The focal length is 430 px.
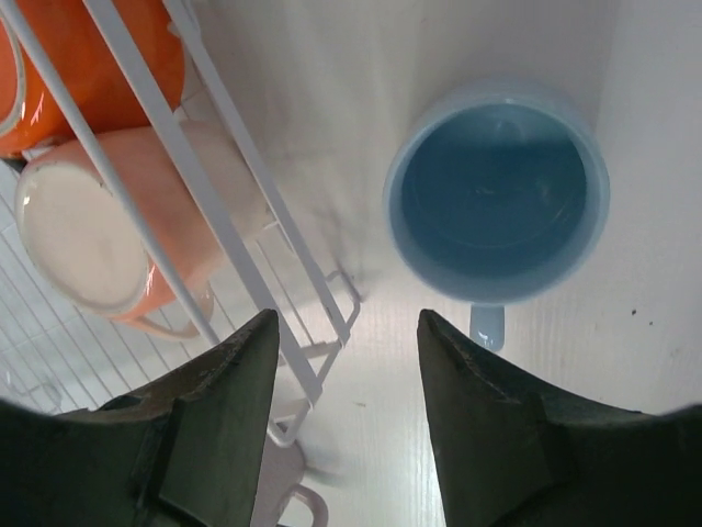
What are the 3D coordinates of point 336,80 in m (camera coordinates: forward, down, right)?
(0.260, -0.111, -0.011)

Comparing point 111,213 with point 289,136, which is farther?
point 289,136

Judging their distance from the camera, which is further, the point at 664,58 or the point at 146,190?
the point at 664,58

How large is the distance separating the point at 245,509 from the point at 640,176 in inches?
9.83

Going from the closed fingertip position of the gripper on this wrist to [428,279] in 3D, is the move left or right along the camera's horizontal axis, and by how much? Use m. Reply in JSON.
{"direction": "right", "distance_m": 0.036}

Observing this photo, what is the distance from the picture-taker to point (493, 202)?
259 mm

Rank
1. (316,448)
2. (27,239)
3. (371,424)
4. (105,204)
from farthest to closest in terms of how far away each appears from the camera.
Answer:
(316,448) → (371,424) → (27,239) → (105,204)

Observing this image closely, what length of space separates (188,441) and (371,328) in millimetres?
260

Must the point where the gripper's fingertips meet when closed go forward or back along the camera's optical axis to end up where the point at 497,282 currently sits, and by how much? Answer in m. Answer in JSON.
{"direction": "forward", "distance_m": 0.050}

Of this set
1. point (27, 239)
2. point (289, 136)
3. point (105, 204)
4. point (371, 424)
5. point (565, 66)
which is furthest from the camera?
point (371, 424)

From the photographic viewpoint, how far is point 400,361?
0.324 meters

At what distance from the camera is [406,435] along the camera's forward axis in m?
0.350

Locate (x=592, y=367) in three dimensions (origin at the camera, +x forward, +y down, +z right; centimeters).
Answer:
(28.2, 6.9, 15.8)

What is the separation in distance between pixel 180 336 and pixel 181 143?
0.119 meters

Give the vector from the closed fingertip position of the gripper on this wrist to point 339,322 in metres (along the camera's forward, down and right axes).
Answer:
(0.119, 0.020, -0.007)

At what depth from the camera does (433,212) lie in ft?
0.869

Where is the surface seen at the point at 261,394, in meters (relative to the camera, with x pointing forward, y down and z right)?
(0.117, 0.036, -0.025)

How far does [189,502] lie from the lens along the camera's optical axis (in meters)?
0.068

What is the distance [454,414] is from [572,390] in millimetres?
239

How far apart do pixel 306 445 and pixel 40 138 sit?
1.029 ft

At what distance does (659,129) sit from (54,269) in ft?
1.015

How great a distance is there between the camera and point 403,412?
34.1 centimetres

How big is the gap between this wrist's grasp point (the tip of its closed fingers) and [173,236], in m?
0.085

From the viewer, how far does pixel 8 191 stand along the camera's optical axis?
0.372 meters

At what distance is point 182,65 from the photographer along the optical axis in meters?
0.229

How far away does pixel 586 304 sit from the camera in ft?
0.878

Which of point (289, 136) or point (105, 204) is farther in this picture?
point (289, 136)
